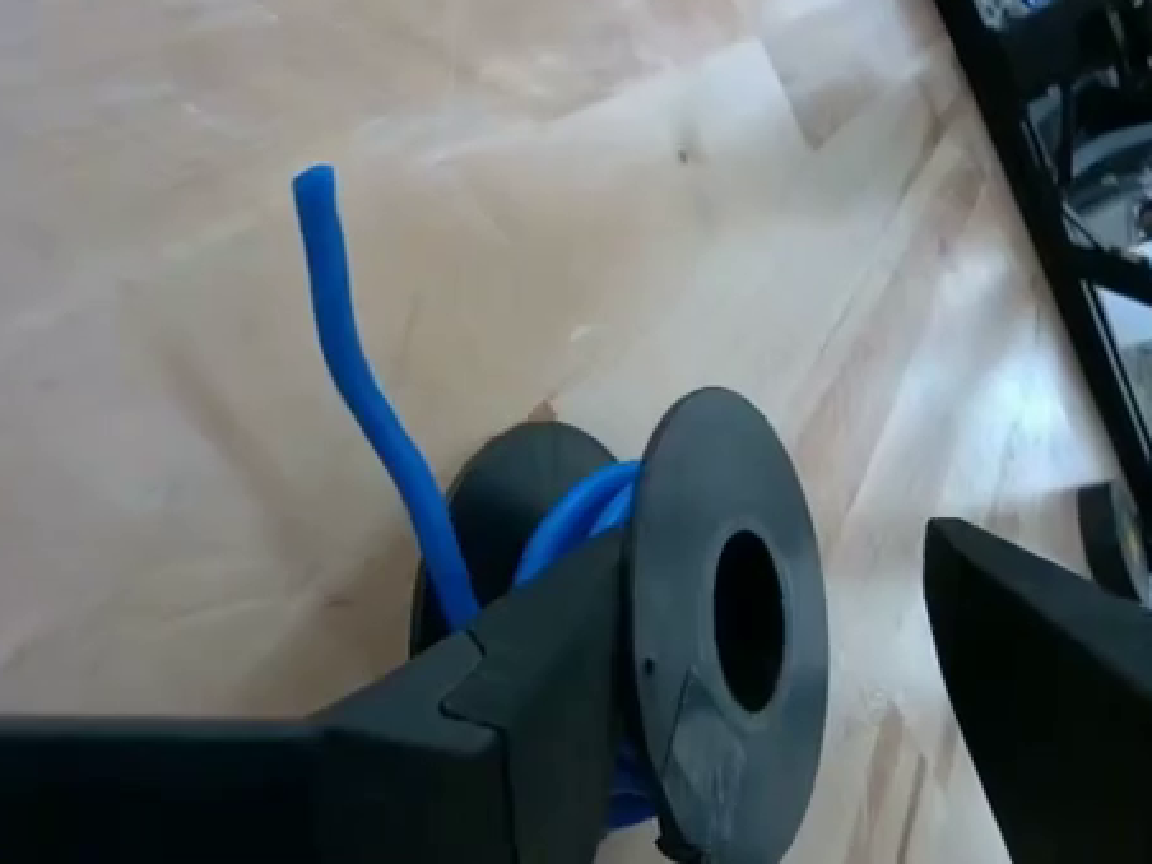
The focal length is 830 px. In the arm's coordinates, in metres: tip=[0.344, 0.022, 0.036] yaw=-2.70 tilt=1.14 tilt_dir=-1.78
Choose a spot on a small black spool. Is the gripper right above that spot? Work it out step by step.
Small black spool: at (722, 689)
Where the gripper would land: (736, 563)
Offset right in the image ≈ -0.002 m
Offset up in the image ≈ -0.017 m
Image right, in the arm's axes = (cos(yaw), sin(yaw)) = (cos(-2.70), sin(-2.70)) = (-0.904, -0.427)
Image up, in the arm's axes = (-sin(yaw), cos(yaw)) = (0.427, -0.904)
Move = offset right · image right + offset up · image up = -0.002 · (-0.904, -0.427) + (-0.017) · (0.427, -0.904) = (-0.005, 0.016) m
Goal = tip + move = (0.344, 0.022) + (-0.005, 0.016) = (0.339, 0.038) m
Length of the move = √((-0.005)² + 0.016²) = 0.017 m
Lined up (within 0.02 m)? 0.017 < 0.02, so yes
